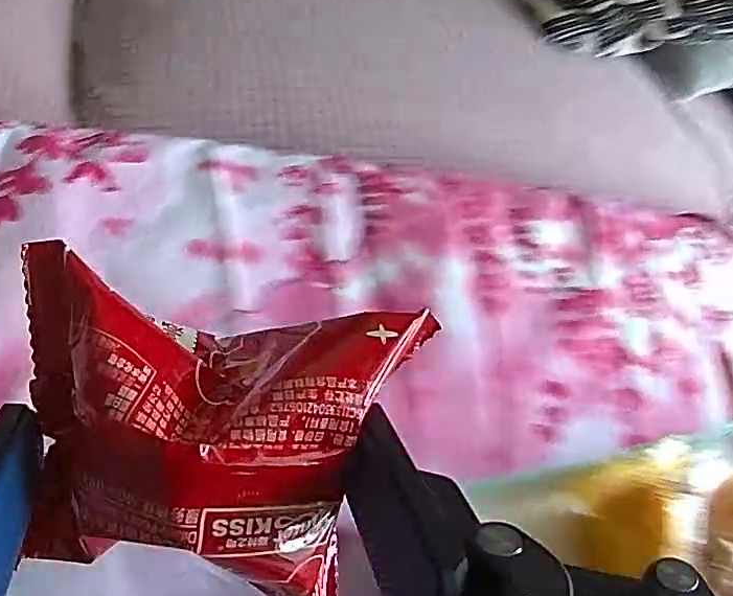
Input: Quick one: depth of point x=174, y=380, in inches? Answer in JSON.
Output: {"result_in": 4.2}
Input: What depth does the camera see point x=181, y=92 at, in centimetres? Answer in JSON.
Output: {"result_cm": 33.3}
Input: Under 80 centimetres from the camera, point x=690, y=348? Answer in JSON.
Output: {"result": true}
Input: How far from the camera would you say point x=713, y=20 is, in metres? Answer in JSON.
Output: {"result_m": 0.497}
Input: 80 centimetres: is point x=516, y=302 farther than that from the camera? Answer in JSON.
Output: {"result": false}
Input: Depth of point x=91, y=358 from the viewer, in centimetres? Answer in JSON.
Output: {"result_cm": 10.2}
